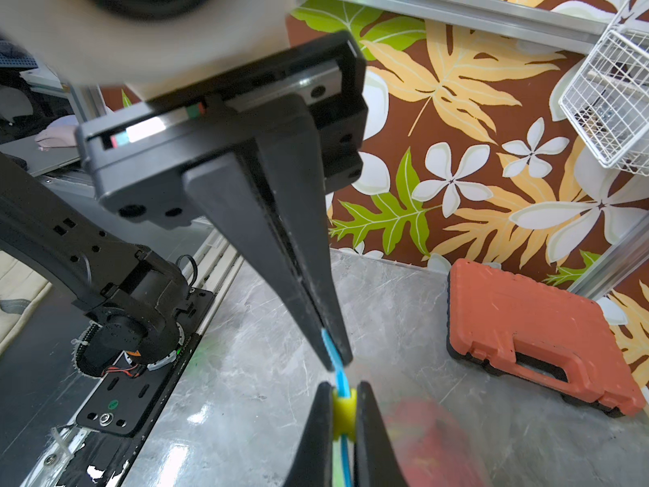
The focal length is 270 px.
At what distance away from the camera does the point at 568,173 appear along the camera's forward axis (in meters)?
0.442

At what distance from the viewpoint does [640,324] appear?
0.468 meters

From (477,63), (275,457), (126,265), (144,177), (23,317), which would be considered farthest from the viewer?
(23,317)

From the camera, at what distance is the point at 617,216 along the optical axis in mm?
473

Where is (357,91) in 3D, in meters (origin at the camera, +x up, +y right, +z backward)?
(0.057, 0.014, -0.109)

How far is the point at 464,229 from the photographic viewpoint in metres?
0.552

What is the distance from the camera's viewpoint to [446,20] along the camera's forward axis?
329 millimetres

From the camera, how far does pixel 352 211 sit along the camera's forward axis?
1.880ft

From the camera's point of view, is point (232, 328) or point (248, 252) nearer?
point (248, 252)

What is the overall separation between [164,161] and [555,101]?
51.9 cm

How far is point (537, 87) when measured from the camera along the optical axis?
0.376 m

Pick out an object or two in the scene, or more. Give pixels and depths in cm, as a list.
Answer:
- blue zip strip (330, 347): 9.4 cm

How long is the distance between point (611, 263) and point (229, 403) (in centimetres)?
73.2

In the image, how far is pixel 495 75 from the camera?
1.237 ft

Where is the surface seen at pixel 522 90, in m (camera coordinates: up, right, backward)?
(0.209, 0.292, -0.381)

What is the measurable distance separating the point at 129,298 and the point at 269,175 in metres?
0.287

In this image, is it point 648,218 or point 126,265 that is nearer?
point 126,265

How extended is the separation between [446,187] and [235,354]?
1.473 feet
